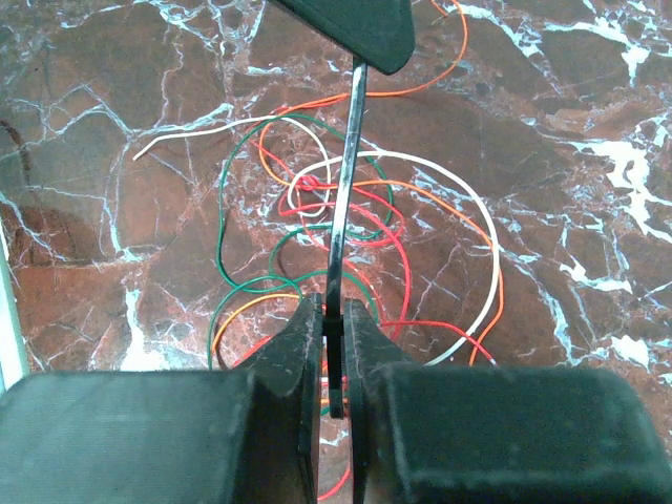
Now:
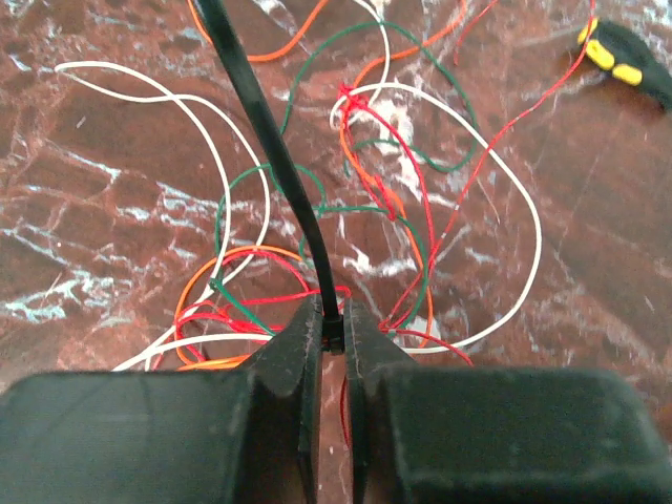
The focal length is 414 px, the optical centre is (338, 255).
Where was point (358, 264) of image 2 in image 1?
[574, 272]
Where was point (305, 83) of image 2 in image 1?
[550, 115]
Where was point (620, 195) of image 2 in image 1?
out of view
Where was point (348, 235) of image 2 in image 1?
[568, 246]
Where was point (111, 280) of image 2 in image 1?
[363, 229]
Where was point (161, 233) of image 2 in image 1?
[408, 204]
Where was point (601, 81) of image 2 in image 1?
out of view
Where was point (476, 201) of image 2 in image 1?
out of view
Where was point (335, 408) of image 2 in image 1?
hidden
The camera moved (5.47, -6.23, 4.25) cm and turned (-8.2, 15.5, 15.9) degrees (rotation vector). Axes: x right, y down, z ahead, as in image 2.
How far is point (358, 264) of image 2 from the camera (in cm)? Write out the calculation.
Match in image 1: (574, 272)
Lens distortion: small
Without the rotation = (574, 272) rotated by (8.2, -15.5, -15.9) degrees = (434, 169)
Shift in y = 169 - 264 = -95 px
Pixels from centre = 169 - 255 = -86 px
Depth = (focal length * move down - pixels from centre * move ahead) / shift = (414 * (-6.23) - (-86) * 4.25) / (-95) = (-2579.22 - (-365.5)) / (-95) = -2213.72 / (-95) = 23.3 cm
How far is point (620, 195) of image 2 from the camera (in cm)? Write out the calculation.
Match in image 1: out of view, so can't triangulate
Estimated depth ~ 26.4 cm
